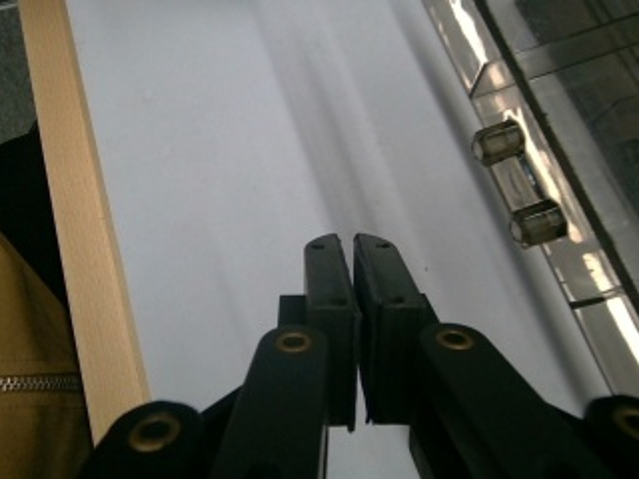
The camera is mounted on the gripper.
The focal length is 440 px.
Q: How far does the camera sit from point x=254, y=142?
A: 20.7 cm
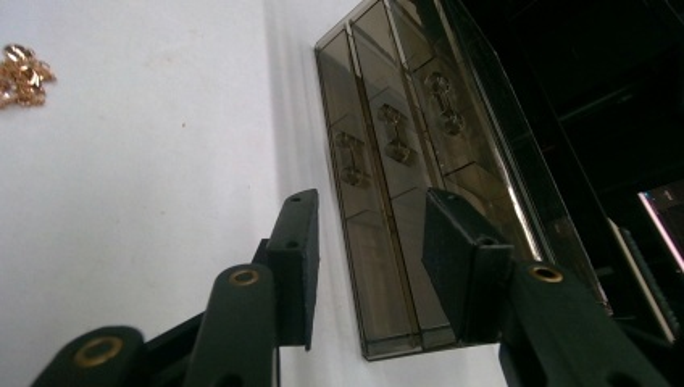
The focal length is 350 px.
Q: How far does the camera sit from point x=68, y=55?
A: 13.7 cm
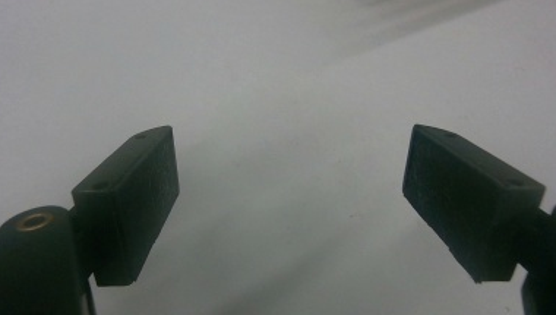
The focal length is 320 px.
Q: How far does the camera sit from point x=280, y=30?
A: 18.3 cm
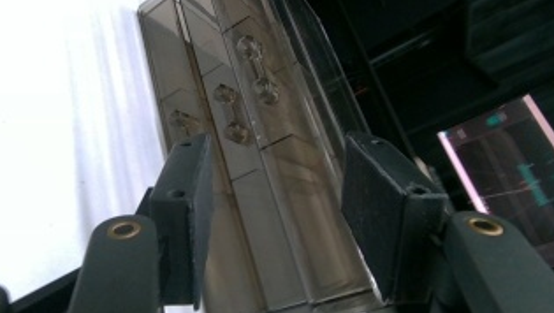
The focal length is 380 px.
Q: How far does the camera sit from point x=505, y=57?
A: 180.2 cm
